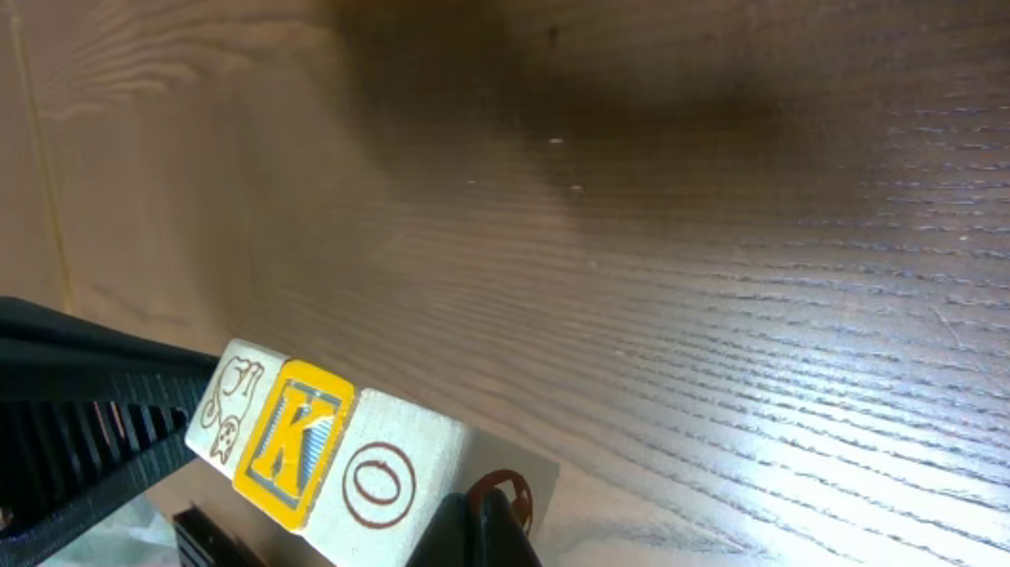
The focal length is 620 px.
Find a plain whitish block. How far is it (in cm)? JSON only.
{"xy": [250, 364], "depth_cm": 15.3}
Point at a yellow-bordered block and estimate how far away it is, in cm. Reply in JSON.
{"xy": [301, 423], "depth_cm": 13.4}
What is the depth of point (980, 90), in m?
0.131
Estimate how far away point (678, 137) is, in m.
0.182
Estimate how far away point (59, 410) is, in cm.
15.0
